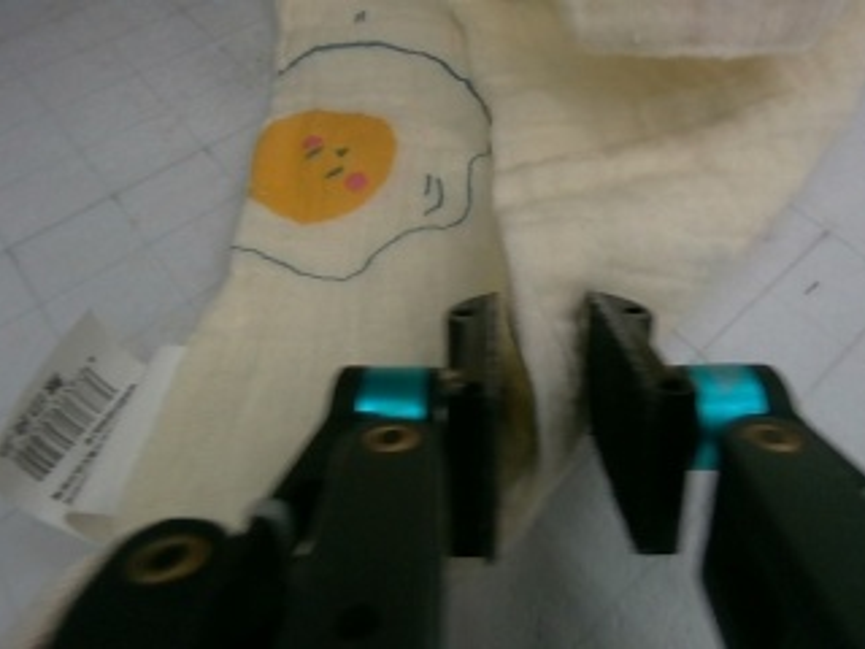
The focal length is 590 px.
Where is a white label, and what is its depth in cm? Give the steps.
Position in the image: (85, 415)
Endpoints: (38, 519), (114, 342)
Size in pixels = √((114 - 38)² + (519 - 342)²) = 193 px
Real size ≈ 3.3 cm
Distance = focal length × real size / size in pixels = 590 × 3.3 / 193 = 10.1 cm
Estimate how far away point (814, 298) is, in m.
0.124
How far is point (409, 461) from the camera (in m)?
0.063
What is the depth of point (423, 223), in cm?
12.0
